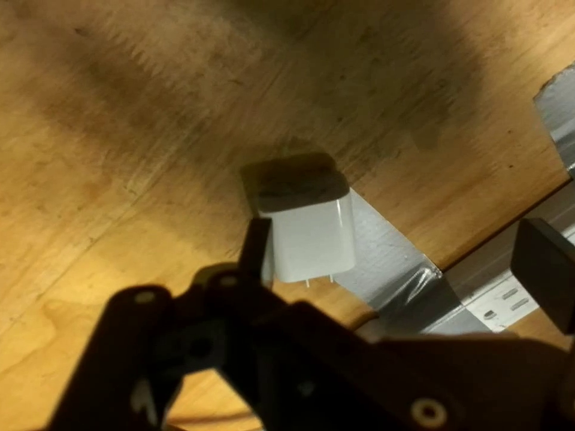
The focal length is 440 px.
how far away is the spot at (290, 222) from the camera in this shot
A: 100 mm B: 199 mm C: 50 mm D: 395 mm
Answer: B
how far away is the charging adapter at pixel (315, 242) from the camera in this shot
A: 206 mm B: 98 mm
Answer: A
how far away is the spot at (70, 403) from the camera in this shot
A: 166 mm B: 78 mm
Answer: B
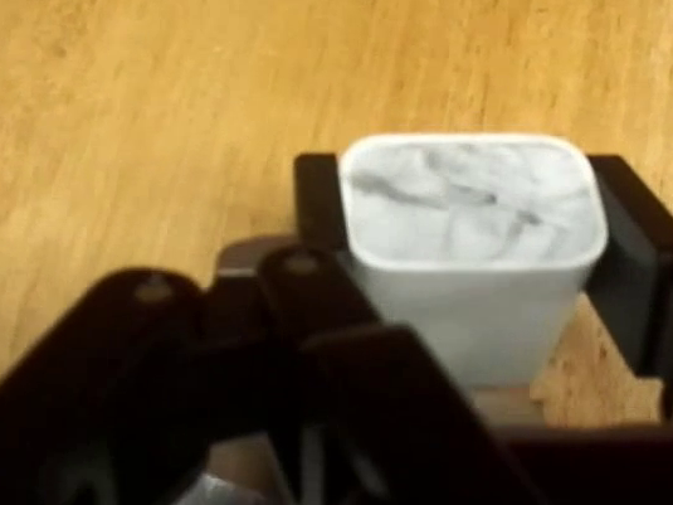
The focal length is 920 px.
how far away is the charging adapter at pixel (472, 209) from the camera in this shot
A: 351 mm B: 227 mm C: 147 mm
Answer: C
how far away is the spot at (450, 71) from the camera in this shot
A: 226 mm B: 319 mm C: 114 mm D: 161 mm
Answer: A
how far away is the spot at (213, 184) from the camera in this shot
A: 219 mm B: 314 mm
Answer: A
